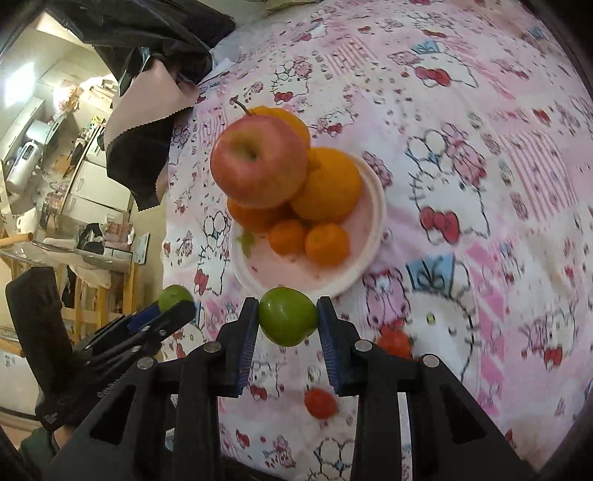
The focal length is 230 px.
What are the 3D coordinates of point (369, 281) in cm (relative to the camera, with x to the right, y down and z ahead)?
(8.1, 3.6, 21.4)

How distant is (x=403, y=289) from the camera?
19.4 cm

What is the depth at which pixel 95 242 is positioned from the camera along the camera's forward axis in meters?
1.660

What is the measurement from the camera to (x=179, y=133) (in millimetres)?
498

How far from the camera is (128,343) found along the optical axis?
0.394 feet

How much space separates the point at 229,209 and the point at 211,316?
157 mm

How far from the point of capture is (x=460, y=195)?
17.7 cm

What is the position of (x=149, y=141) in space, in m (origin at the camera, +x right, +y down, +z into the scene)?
(-0.329, -0.251, 0.433)

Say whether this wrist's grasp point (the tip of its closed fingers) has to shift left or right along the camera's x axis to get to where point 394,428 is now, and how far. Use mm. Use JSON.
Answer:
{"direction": "right", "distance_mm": 27}

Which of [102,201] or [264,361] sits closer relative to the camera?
[264,361]

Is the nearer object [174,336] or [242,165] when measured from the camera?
[242,165]

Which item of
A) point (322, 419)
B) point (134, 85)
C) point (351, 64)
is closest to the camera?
point (322, 419)

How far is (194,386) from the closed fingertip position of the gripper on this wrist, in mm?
78

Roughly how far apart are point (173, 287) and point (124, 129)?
0.442 meters

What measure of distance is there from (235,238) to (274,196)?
141 mm

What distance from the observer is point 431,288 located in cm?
17.7

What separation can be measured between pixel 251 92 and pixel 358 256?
16.67 inches

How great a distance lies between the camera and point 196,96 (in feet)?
1.673

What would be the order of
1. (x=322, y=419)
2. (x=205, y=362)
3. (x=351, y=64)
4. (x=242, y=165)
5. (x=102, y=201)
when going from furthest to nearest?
(x=102, y=201), (x=351, y=64), (x=322, y=419), (x=242, y=165), (x=205, y=362)

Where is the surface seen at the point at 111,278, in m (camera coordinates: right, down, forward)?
(-1.200, 0.222, 1.206)

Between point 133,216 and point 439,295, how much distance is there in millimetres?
2656

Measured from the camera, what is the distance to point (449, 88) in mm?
183

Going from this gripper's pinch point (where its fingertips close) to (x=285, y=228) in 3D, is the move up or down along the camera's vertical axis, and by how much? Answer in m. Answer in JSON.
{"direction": "up", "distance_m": 0.055}

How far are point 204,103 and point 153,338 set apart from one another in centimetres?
57.4

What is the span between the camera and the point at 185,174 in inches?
17.92

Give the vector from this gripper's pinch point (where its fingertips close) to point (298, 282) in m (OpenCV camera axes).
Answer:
(0.011, 0.005, 0.125)

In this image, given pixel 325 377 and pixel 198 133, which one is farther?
pixel 198 133
